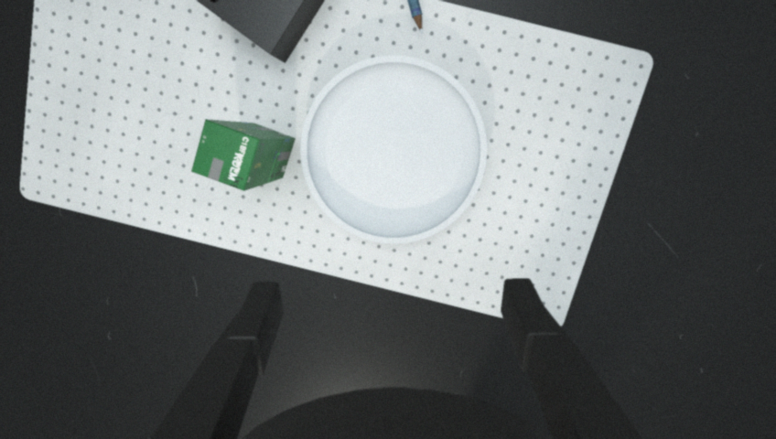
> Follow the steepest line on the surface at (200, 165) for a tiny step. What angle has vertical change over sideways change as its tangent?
Around 0°
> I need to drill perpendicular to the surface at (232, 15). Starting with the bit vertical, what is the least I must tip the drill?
Around 0°
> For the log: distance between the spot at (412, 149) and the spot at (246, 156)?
Around 13.8 cm
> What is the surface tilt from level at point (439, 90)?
Around 34°
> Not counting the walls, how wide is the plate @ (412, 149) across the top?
Around 13.8 cm
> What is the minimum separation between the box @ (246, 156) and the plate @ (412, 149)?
Around 0.9 cm
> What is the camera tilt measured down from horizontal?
Around 79°
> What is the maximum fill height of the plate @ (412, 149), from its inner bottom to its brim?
Around 1.4 cm
